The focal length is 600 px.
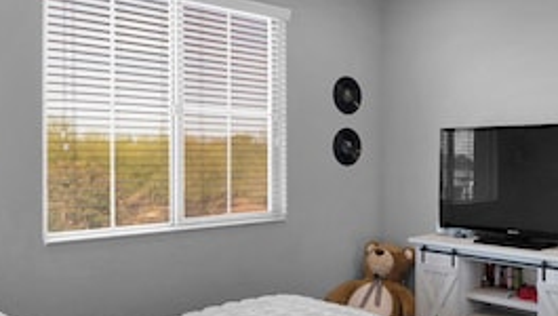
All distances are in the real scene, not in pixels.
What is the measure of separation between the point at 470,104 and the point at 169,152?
6.79 feet

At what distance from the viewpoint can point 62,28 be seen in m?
3.54

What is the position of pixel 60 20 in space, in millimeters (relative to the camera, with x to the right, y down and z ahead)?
(-1122, -740, 3530)

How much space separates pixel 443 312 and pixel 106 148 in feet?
7.57

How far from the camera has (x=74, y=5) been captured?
141 inches

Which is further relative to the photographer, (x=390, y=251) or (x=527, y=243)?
(x=390, y=251)

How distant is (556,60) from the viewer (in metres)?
3.60

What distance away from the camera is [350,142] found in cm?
462

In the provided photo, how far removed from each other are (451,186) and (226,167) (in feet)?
5.01

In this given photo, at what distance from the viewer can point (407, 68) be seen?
463 cm

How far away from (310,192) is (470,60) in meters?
1.51

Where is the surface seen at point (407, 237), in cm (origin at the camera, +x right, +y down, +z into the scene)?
(102, 62, 461)

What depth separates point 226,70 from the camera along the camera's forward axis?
412 cm

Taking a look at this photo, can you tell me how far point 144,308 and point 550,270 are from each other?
2359 mm

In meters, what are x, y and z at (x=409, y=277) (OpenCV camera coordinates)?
(1.02, 0.92, 4.55)

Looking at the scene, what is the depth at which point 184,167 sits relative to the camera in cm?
395

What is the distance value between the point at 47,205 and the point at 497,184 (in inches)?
103

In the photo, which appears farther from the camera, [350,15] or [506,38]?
[350,15]

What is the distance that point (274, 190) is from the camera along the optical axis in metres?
4.35

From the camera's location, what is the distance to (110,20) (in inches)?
145
